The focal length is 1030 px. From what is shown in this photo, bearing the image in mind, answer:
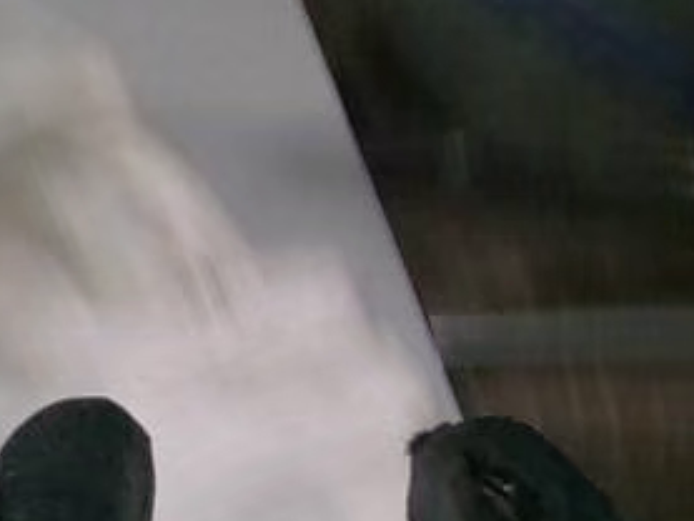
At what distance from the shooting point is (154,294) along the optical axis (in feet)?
0.859

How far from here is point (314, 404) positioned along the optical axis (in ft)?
0.784

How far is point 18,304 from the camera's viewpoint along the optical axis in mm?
244

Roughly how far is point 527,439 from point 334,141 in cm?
25.3

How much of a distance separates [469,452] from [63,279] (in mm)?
190

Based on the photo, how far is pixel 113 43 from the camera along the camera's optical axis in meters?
0.369

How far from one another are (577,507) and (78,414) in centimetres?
4.3

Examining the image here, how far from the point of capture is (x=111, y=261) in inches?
10.60

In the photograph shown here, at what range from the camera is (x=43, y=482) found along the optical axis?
7.5 centimetres

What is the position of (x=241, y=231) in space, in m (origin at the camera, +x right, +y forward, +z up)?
(-0.030, 0.290, 0.008)

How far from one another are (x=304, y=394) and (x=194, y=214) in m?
0.077

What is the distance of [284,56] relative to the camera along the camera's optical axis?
1.246ft

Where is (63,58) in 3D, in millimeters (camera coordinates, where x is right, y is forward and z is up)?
(-100, 355, 71)

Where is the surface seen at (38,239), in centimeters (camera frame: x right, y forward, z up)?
(-8.4, 27.0, 0.6)

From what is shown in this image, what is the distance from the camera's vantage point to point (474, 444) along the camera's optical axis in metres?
0.089

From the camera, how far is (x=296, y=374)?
0.810 ft

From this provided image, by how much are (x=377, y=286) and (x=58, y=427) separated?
0.197 metres
